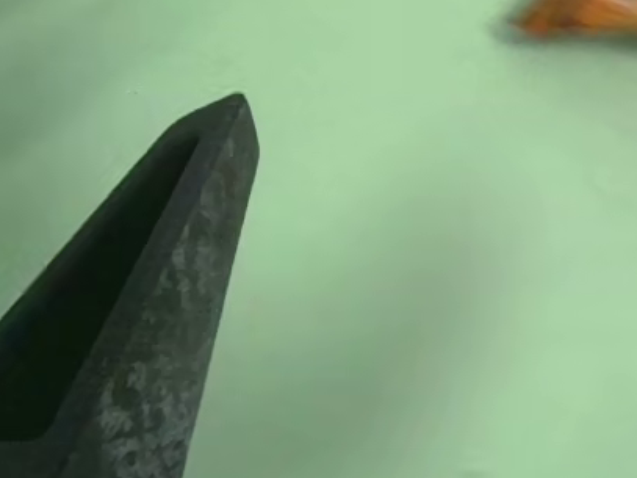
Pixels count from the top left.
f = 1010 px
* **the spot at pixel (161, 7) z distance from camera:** 29.3 cm
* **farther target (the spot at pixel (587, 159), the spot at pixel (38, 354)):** the spot at pixel (587, 159)
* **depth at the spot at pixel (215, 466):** 27.6 cm
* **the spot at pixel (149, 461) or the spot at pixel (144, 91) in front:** the spot at pixel (149, 461)
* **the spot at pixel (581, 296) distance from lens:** 25.9 cm
